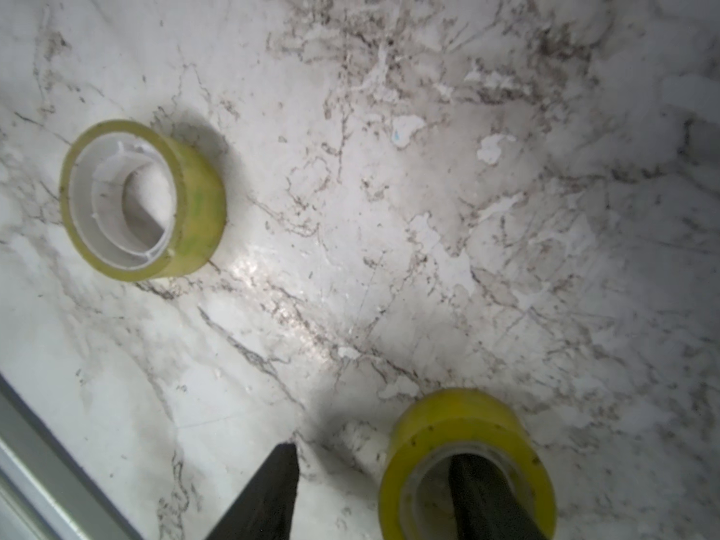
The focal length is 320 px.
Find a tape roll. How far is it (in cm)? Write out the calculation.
Position in the image: (169, 247)
Edge pixels: (107, 275), (170, 138)
Size in pixels = √((170 - 107)² + (275 - 138)²) = 151 px
Actual size ≈ 4.1 cm
Distance from the camera = focal length · actual size / size in pixels = 320 · 4.1 / 151 = 8.7 cm
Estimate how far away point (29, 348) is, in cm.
12.4
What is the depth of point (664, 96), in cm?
8.5
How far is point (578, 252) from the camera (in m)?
0.091
